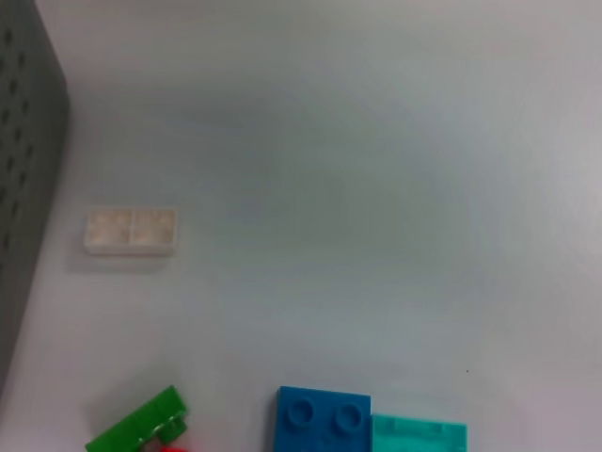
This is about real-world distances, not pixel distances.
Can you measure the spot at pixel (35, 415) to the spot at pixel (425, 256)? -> 149 mm
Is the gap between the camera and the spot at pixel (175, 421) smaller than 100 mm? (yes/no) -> no
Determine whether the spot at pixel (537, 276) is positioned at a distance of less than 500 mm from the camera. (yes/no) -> yes
